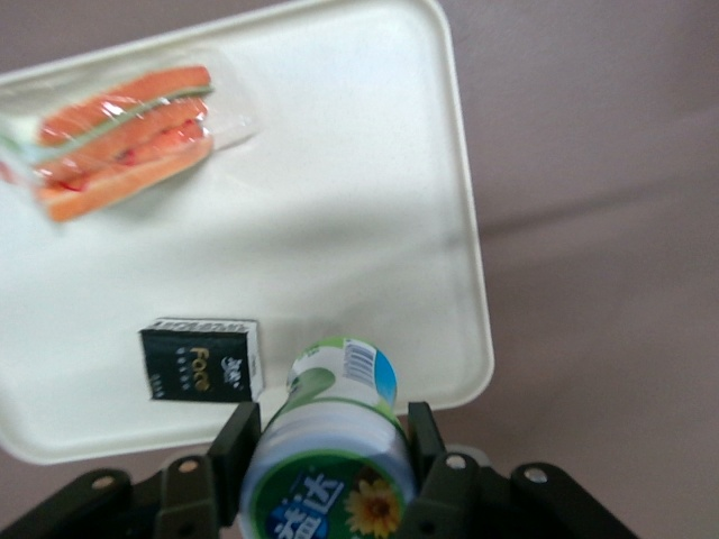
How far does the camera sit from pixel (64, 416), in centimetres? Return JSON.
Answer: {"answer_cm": 33.1}
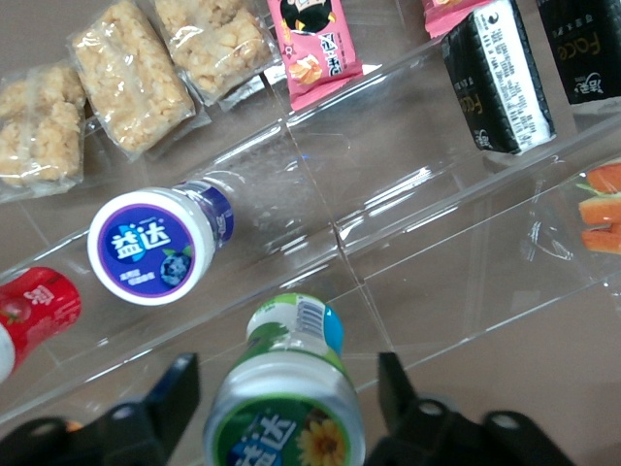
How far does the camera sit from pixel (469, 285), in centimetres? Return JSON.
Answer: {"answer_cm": 35.3}
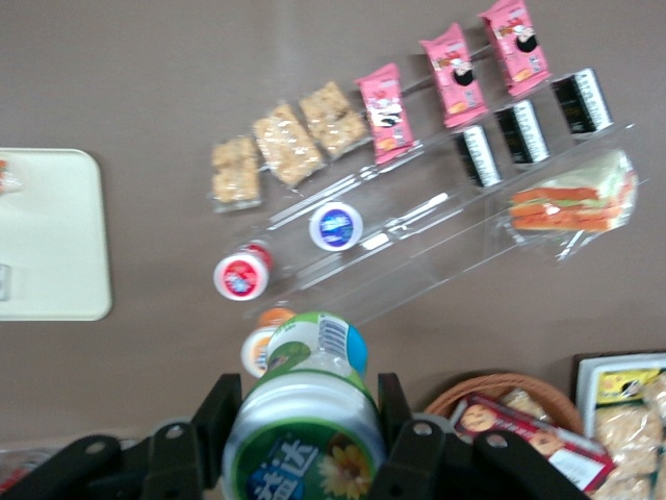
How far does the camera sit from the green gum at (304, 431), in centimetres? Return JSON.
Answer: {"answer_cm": 12.3}
